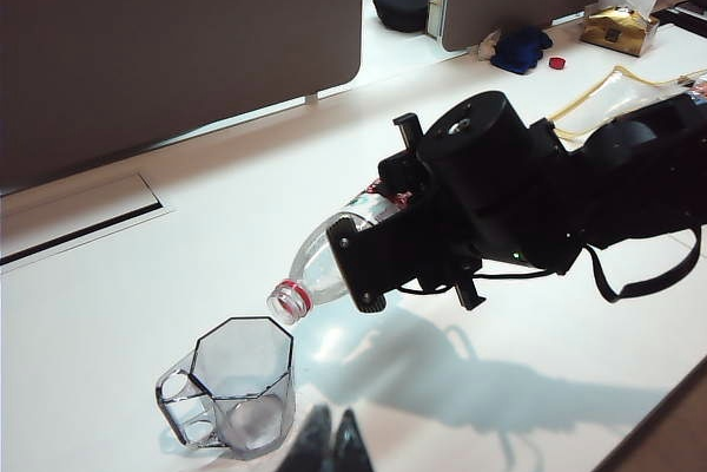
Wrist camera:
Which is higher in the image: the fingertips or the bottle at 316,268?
The bottle at 316,268.
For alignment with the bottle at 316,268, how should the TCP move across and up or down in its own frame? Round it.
Left: 5 cm and down: 16 cm.
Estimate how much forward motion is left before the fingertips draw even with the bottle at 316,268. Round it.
28 cm.
